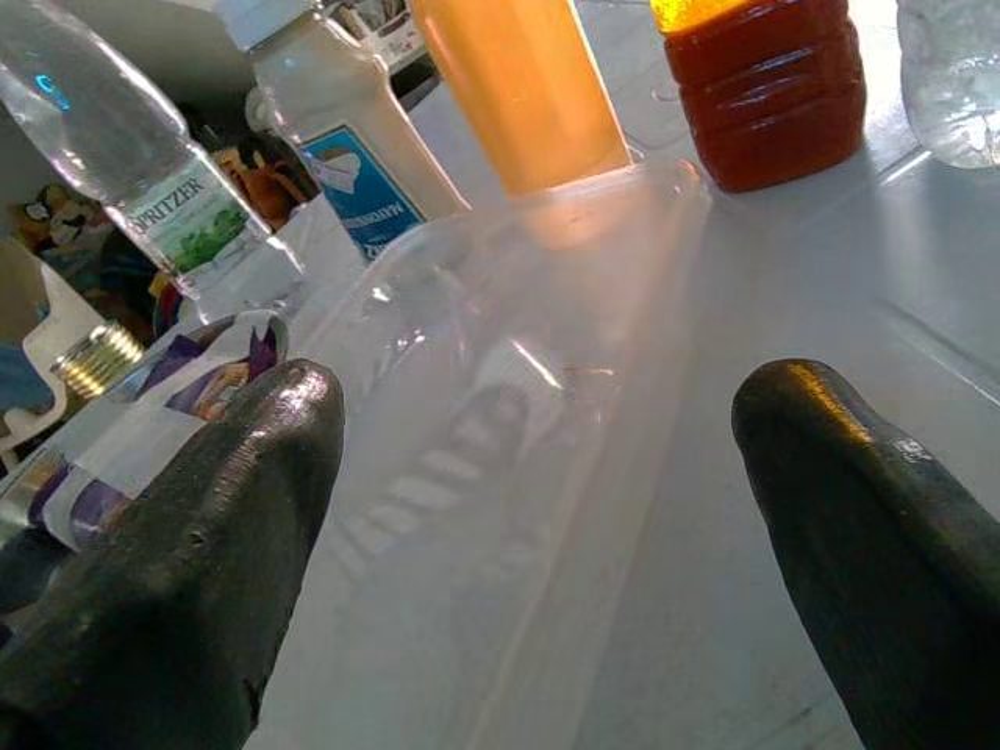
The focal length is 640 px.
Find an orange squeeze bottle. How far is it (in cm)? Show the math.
Pixel: (525, 88)
Edge pixels: (459, 106), (593, 54)
Size in the image = sqrt((593 - 459)^2 + (106 - 54)^2) = 144 px
True size ≈ 5.2 cm
Distance = focal length * true size / size in the image = 640 * 5.2 / 144 = 23.1 cm
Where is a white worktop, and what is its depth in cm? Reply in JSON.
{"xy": [938, 282], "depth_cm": 14.6}
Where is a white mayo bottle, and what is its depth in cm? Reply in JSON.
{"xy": [336, 132], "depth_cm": 26.5}
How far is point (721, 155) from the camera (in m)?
0.215
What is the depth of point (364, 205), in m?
0.286
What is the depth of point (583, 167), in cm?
23.8
